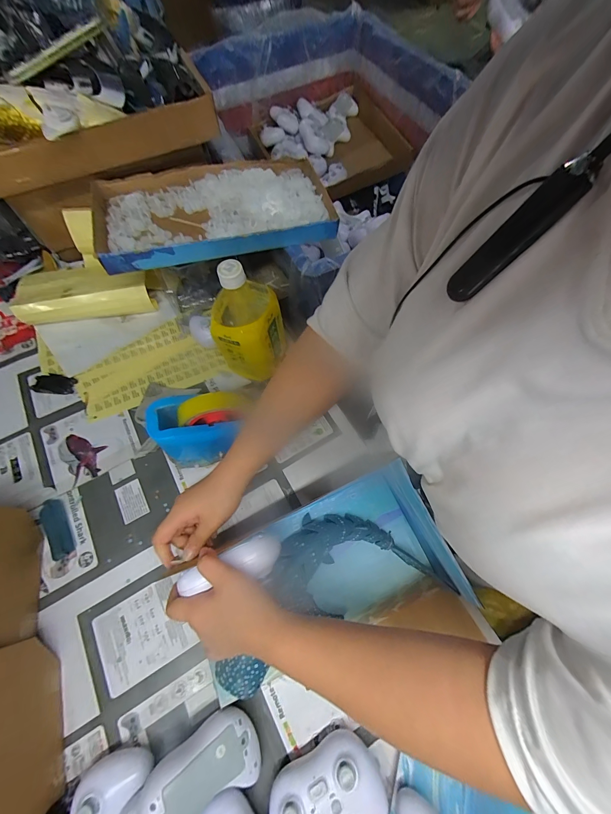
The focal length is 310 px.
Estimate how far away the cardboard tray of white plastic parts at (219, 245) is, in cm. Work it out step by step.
Edges: (94, 231), (329, 197)
Physical size ≈ 39.3 cm
Size in the image = sqrt((329 - 94)^2 + (231 - 197)^2) = 237 px
Depth = focal length * physical size / size in the image = 310 * 39.3 / 237 = 51.4 cm
